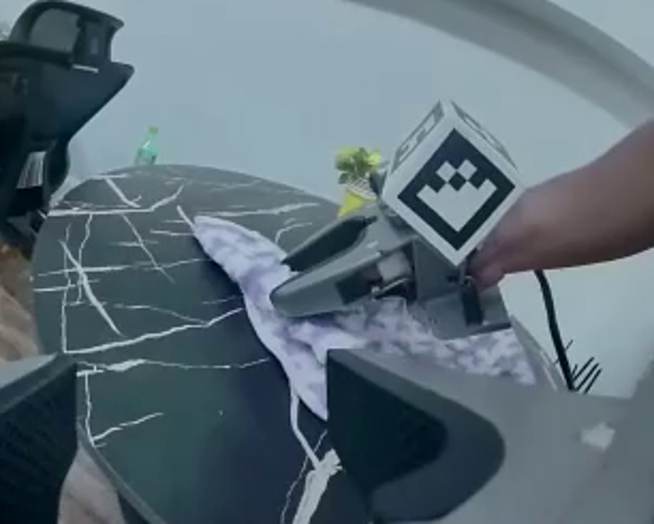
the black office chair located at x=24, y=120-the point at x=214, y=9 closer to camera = The black office chair located at x=24, y=120
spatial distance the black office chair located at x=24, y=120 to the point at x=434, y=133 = 1.031 m
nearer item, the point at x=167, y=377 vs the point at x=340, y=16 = The point at x=167, y=377
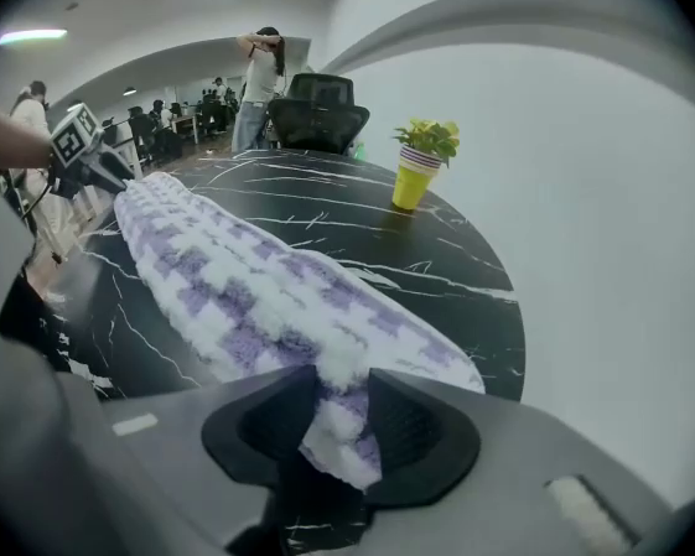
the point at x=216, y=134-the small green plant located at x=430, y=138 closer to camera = The small green plant located at x=430, y=138
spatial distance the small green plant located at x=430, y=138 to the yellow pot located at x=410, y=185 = 0.085 m
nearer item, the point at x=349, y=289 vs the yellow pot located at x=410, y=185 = The point at x=349, y=289
